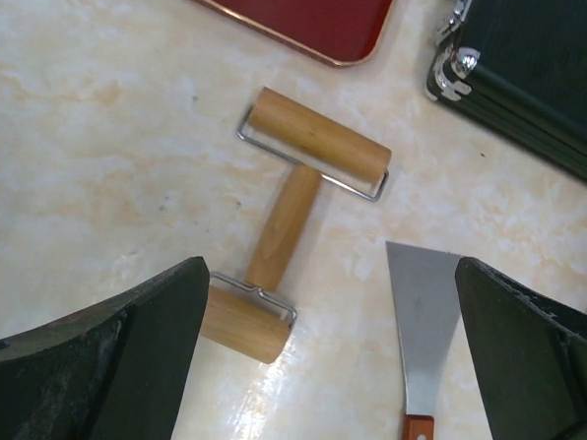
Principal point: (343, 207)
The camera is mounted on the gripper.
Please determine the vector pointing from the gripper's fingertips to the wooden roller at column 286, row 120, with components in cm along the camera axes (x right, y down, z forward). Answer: (-3.6, -8.2, 15.1)
